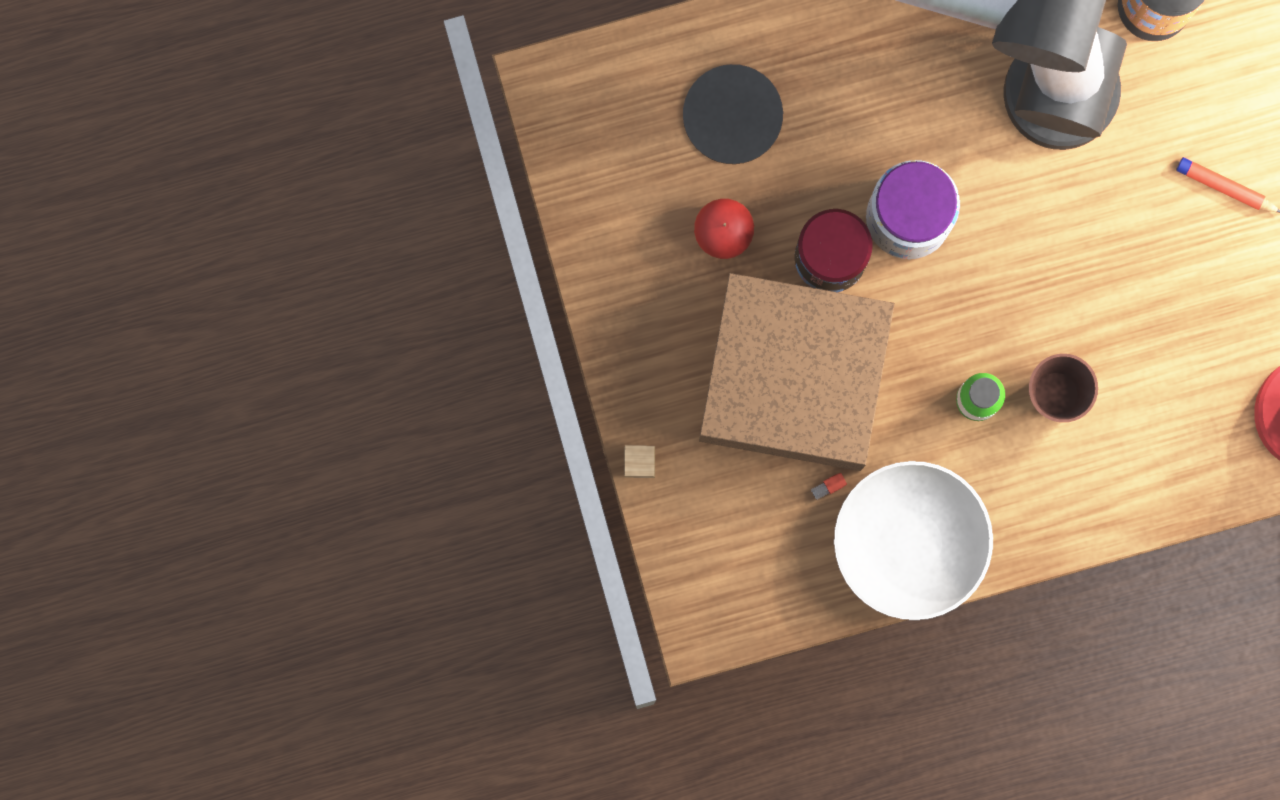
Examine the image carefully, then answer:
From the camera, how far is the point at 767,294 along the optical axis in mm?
4139

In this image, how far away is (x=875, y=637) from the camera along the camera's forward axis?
15.832 ft

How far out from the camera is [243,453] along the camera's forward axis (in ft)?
15.889

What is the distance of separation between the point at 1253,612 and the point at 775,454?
2.849 ft

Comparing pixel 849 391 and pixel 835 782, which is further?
pixel 835 782

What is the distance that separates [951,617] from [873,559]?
635 millimetres

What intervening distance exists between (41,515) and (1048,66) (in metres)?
1.524

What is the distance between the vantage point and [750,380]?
4132mm

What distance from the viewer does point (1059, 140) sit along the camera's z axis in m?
4.215

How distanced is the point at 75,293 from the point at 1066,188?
125.9 centimetres

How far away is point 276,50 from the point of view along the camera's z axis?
488.0 centimetres

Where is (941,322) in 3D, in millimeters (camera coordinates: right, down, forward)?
(308, -79, 4235)

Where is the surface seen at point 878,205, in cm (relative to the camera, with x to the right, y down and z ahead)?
(23.6, -19.3, 411.2)

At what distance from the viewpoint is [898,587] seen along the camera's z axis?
165.58 inches

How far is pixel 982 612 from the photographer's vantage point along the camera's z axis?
190.07 inches

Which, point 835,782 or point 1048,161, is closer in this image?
point 1048,161
